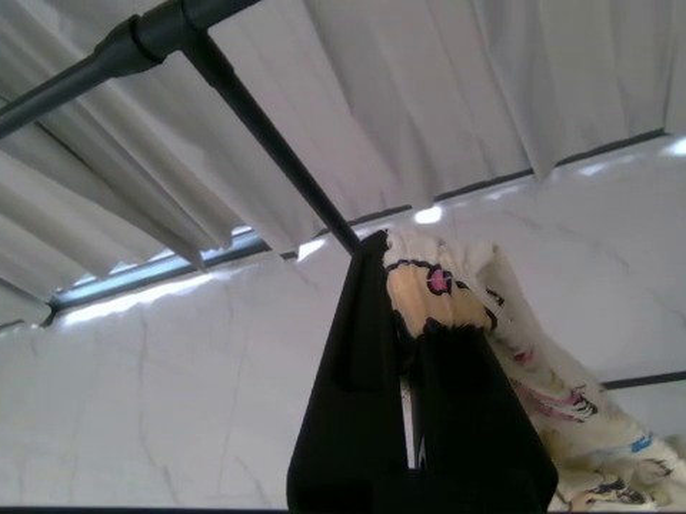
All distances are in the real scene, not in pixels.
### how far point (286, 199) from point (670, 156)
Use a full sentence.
The real-world distance between point (286, 199) and point (670, 156) is approximately 1.19 metres.

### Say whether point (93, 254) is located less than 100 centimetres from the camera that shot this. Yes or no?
No

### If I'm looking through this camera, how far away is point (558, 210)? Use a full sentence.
Point (558, 210) is at a depth of 1.38 metres.

